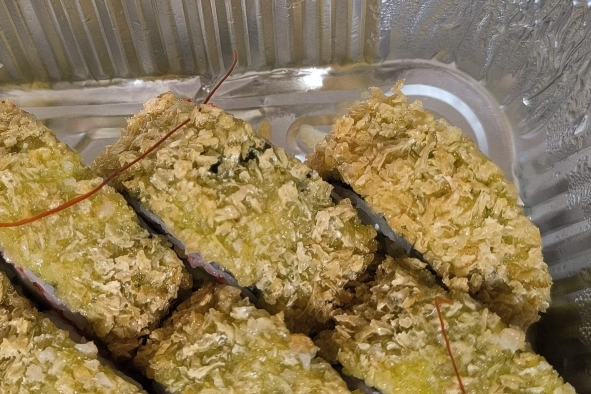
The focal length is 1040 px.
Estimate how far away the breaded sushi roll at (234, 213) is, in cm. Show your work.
Edges: (131, 119), (354, 281)
Actual size: about 5.8 cm
Size in the image = sqrt((354 - 131)^2 + (281 - 119)^2) = 276 px
Depth = focal length * actual size / size in the image = 1040 * 5.8 / 276 = 21.9 cm
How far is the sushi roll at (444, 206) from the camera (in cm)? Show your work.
Edges: (336, 121), (548, 307)
Actual size: about 5.9 cm
Size in the image = sqrt((548 - 336)^2 + (307 - 121)^2) = 282 px
Depth = focal length * actual size / size in the image = 1040 * 5.9 / 282 = 21.8 cm
